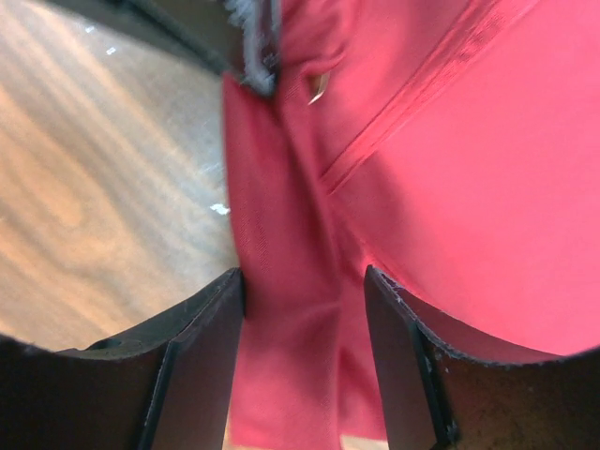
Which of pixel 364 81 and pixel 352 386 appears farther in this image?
pixel 352 386

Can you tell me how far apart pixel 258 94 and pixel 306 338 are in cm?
10.4

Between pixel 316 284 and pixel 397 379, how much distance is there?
0.217 ft

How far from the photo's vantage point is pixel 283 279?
152mm

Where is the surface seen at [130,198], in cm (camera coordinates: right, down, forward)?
(-7.7, -1.4, 16.0)

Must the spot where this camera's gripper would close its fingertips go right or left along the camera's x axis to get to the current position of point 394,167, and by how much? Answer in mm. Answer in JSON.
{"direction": "right", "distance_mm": 38}

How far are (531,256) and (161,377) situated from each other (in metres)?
0.166

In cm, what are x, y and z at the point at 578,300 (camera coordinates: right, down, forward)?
(13.1, 3.4, 17.6)

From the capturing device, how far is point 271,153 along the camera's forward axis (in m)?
0.141

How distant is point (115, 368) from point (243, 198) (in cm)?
9.6

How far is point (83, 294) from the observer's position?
0.177m

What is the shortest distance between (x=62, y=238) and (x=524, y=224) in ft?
0.687

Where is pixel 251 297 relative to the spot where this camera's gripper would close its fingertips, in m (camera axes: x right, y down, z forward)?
(-0.022, 0.010, 0.004)

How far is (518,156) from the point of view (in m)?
0.154

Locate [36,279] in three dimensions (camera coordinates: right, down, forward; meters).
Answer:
(-0.130, 0.023, 0.174)

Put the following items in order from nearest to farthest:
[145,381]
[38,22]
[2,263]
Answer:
[145,381], [38,22], [2,263]

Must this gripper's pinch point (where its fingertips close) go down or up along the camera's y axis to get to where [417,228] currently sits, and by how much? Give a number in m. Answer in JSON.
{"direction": "up", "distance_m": 0.019}

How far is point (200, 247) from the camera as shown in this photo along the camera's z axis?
168mm

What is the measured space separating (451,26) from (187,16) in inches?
4.10

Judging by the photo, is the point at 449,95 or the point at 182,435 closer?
the point at 182,435

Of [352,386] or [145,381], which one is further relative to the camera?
[352,386]

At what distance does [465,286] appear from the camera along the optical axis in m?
0.174

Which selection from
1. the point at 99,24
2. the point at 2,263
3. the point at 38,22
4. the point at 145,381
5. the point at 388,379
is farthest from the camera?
the point at 2,263

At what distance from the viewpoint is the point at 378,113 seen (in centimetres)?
14.7

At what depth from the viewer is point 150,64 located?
0.466 ft

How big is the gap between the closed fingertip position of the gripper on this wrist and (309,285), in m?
0.010

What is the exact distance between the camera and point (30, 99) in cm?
14.7
